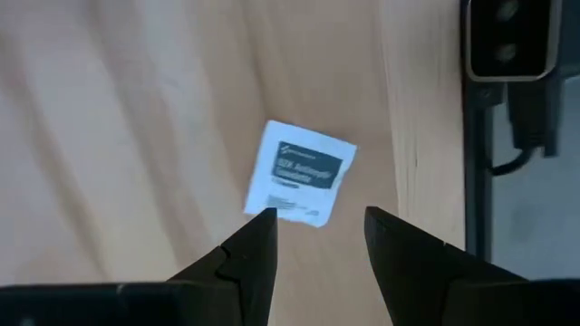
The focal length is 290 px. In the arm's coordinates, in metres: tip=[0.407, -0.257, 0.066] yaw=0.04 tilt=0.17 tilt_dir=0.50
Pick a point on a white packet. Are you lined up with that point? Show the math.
White packet: pixel (304, 158)
Going straight down, the gripper lands at: (294, 171)
Error right in the image ≈ 0.005 m
Error up in the image ≈ 0.008 m
Image right, in the arm's axes = (cos(yaw), sin(yaw)) = (cos(0.04), sin(0.04)) = (0.999, 0.040)
Image up, in the arm's axes = (-sin(yaw), cos(yaw)) = (-0.040, 0.999)
Move = error right × image right + error up × image up = 0.005 × (0.999, 0.040) + 0.008 × (-0.040, 0.999) = (0.005, 0.008) m
Goal = tip + move = (0.407, -0.257) + (0.005, 0.008) = (0.412, -0.249) m
Length of the move = √(0.005² + 0.008²) = 0.009 m
Lined up (within 0.02 m)? 0.009 < 0.02, so yes
